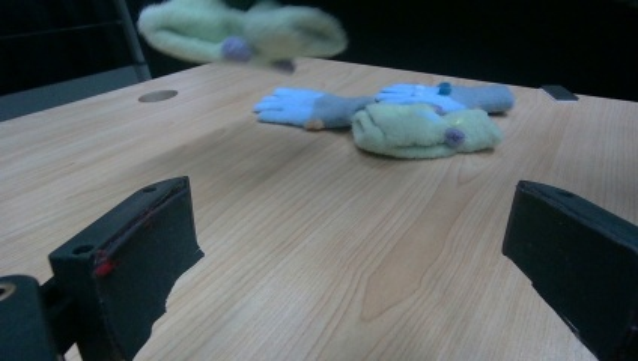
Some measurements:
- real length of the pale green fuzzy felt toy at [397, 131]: 0.12 m
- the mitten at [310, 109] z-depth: 0.33 m
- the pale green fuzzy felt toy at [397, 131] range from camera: 0.25 m
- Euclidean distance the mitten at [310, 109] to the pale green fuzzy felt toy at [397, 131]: 0.11 m
